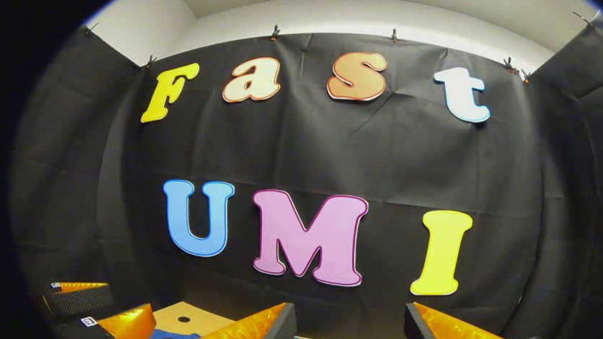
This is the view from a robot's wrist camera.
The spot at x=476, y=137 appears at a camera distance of 58.5 cm.
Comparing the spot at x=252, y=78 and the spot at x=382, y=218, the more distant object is the spot at x=252, y=78.
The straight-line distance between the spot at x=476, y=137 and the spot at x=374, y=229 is 47.4 cm.
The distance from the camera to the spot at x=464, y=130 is 59.7 cm.
